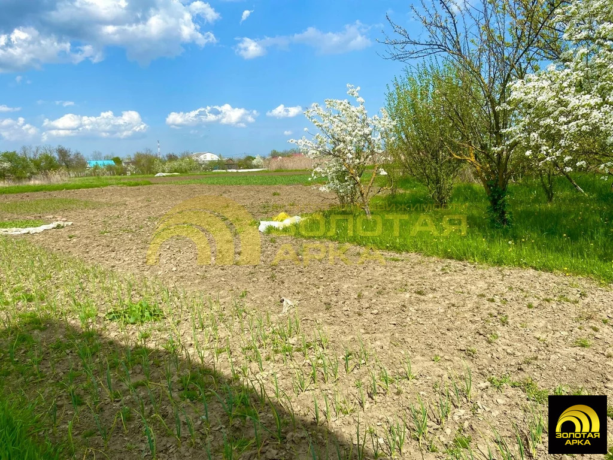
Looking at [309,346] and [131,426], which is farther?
[309,346]

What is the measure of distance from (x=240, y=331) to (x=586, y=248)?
5.15m

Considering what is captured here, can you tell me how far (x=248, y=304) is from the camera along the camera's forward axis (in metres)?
4.33

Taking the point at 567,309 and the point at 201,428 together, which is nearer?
the point at 201,428

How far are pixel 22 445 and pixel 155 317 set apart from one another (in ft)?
6.42

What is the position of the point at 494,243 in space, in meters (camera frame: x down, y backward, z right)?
(0.22, -5.73, 3.08)

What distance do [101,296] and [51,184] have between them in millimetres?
27436

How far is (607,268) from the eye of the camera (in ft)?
15.0

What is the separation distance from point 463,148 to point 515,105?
74.0 inches

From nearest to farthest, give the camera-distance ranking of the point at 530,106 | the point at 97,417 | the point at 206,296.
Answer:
the point at 97,417
the point at 206,296
the point at 530,106

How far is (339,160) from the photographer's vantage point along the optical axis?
831cm

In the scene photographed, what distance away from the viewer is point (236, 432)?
2.39 m

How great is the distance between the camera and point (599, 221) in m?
6.24

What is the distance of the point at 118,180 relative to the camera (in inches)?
1345

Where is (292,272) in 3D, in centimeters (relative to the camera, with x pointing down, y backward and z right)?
(64, -531, -21)

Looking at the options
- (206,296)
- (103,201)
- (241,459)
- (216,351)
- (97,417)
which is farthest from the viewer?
(103,201)

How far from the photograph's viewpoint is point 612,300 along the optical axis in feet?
12.8

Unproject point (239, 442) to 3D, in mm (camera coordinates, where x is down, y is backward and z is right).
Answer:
(1390, -2295, -437)

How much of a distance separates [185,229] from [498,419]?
7497 millimetres

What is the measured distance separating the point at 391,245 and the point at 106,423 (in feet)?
16.2

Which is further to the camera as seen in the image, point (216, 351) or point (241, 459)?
point (216, 351)

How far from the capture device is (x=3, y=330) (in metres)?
3.98

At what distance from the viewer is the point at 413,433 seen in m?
2.33
